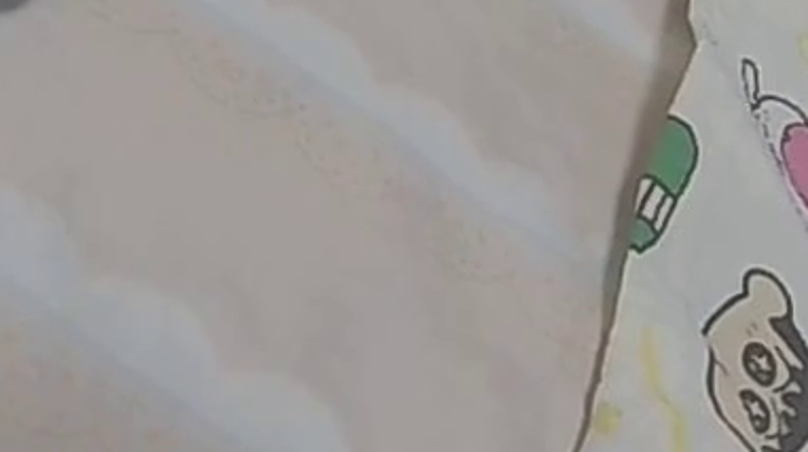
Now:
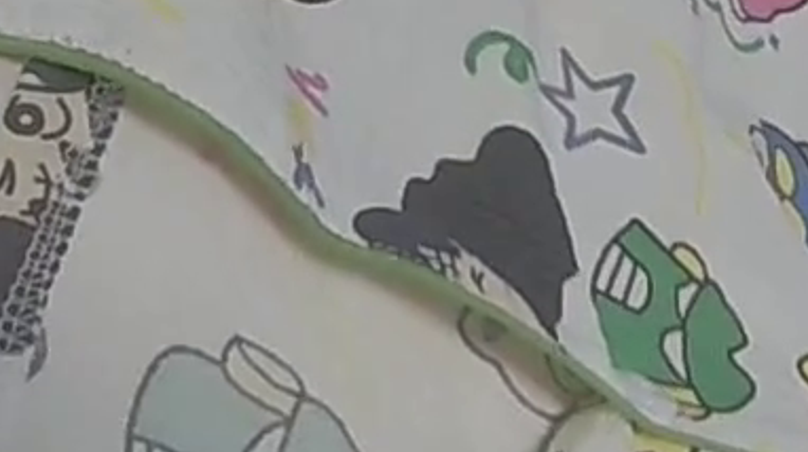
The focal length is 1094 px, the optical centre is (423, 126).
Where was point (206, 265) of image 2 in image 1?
out of view
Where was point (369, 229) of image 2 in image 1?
out of view
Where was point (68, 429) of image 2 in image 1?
out of view
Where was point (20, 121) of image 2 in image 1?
out of view
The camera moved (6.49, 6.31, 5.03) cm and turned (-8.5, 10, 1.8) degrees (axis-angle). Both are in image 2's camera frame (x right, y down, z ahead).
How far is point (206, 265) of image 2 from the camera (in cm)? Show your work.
Same point in image 1: out of view, so can't triangulate
Depth by eye ≈ 17.6 cm
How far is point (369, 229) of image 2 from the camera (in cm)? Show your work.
Same point in image 1: out of view, so can't triangulate
Depth by eye ≈ 19.1 cm
